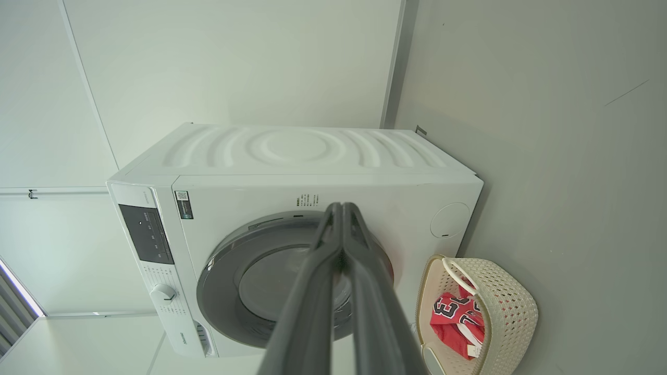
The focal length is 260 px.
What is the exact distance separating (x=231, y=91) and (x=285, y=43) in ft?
0.89

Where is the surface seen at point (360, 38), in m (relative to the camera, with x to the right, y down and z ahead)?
(0.110, -0.652, 0.960)

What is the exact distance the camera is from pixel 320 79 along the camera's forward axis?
100.6 cm

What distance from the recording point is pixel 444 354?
0.59 m

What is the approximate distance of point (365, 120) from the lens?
1.11 metres

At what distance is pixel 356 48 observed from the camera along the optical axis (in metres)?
0.97

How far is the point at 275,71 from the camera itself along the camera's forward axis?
966 mm

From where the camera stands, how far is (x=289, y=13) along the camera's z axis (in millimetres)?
881

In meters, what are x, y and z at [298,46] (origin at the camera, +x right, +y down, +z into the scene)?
(-0.124, -0.607, 0.939)

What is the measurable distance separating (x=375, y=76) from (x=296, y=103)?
0.34 meters

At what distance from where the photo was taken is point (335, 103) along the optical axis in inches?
41.71

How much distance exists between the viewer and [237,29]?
2.824 feet

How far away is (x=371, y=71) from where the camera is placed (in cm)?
102.1

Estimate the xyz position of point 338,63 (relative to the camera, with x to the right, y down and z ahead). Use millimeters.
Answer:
(29, -572, 990)
